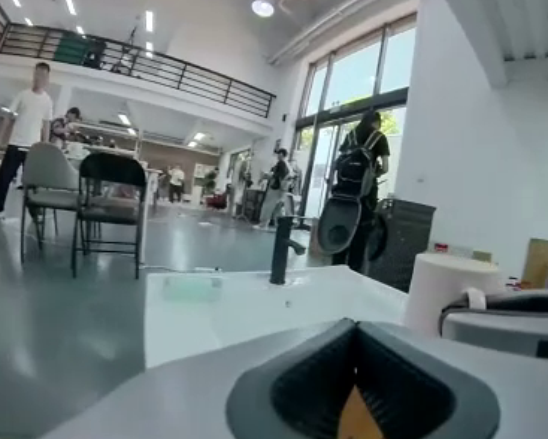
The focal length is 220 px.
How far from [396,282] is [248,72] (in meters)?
6.326

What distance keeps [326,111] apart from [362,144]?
3.386 metres

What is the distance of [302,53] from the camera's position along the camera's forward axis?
5.189m

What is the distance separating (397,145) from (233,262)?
2.794m

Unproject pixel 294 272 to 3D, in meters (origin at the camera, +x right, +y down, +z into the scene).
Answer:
(0.057, 0.157, 0.665)

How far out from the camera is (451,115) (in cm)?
188.4

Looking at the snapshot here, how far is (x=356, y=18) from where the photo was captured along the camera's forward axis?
3490mm

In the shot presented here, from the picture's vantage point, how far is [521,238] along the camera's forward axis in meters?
1.209

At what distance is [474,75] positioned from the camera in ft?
5.244

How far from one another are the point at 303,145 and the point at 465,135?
3820 mm

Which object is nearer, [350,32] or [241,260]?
[241,260]

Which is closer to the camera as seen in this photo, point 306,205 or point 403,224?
point 403,224

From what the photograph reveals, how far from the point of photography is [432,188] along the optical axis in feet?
6.912

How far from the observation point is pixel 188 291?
1.519 feet

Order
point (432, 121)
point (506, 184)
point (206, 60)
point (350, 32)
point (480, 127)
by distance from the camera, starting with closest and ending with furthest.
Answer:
point (506, 184)
point (480, 127)
point (432, 121)
point (350, 32)
point (206, 60)

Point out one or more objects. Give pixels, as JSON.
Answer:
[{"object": "mug", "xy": [456, 282]}]

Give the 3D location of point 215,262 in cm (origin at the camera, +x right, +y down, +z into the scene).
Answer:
(-54.4, 38.7, 215.8)

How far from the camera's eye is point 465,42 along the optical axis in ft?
5.384
